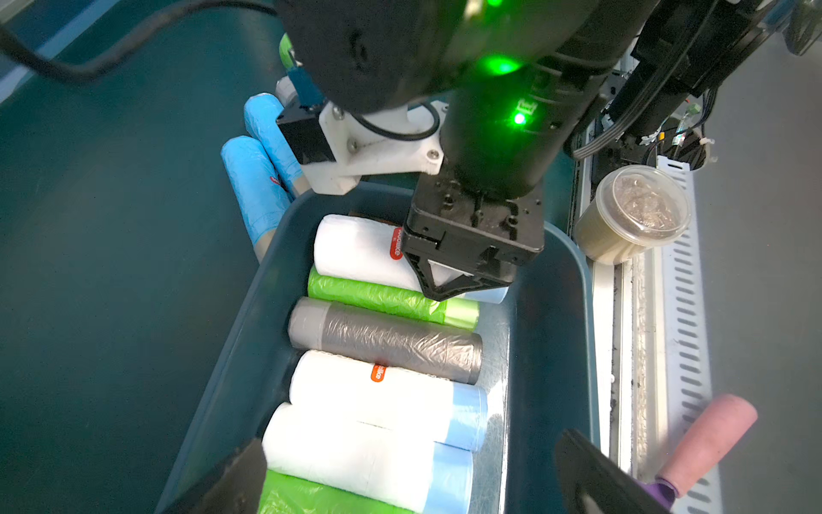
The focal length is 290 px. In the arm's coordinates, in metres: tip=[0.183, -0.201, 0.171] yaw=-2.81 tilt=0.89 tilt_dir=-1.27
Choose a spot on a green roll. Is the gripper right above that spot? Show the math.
Green roll: pixel (392, 300)
Spot straight below the gripper: (400, 424)
Gap right in the picture: about -0.007 m
Gap up in the picture: about 0.088 m
Picture right, in the arm's axes = (cos(yaw), sin(yaw)) = (cos(-2.81), sin(-2.81)) = (-0.946, -0.326)
Picture up, in the arm's axes = (-sin(yaw), cos(yaw)) = (0.326, -0.946)
Move = gap right * picture right + gap up * picture up = -0.007 * (-0.946, -0.326) + 0.088 * (0.326, -0.946) = (0.035, -0.081) m
Goal = tip + move = (0.183, -0.201) + (0.035, -0.081) = (0.218, -0.282) m
Length of the move = sqrt(0.035^2 + (-0.081)^2) = 0.088 m
Lined up (within 0.02 m)? 0.088 >= 0.02, so no
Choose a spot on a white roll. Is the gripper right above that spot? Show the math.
White roll: pixel (429, 407)
Spot straight below the gripper: (400, 424)
Gap right in the picture: about 0.022 m
Gap up in the picture: about 0.011 m
Picture right, in the arm's axes = (cos(yaw), sin(yaw)) = (cos(-2.81), sin(-2.81)) = (-0.946, -0.326)
Picture up, in the arm's axes = (-sin(yaw), cos(yaw)) = (0.326, -0.946)
Move = gap right * picture right + gap up * picture up = 0.022 * (-0.946, -0.326) + 0.011 * (0.326, -0.946) = (-0.017, -0.018) m
Goal = tip + move = (0.183, -0.201) + (-0.017, -0.018) = (0.166, -0.219) m
Length of the move = sqrt((-0.017)^2 + (-0.018)^2) = 0.025 m
Lined up (within 0.02 m)? 0.025 >= 0.02, so no
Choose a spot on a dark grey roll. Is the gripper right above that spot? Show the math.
Dark grey roll: pixel (341, 329)
Spot straight below the gripper: (400, 424)
Gap right in the picture: about -0.047 m
Gap up in the picture: about 0.065 m
Picture right, in the arm's axes = (cos(yaw), sin(yaw)) = (cos(-2.81), sin(-2.81)) = (-0.946, -0.326)
Picture up, in the arm's axes = (-sin(yaw), cos(yaw)) = (0.326, -0.946)
Move = gap right * picture right + gap up * picture up = -0.047 * (-0.946, -0.326) + 0.065 * (0.326, -0.946) = (0.066, -0.046) m
Goal = tip + move = (0.183, -0.201) + (0.066, -0.046) = (0.249, -0.247) m
Length of the move = sqrt(0.066^2 + (-0.046)^2) = 0.080 m
Lined up (within 0.02 m)? 0.080 >= 0.02, so no
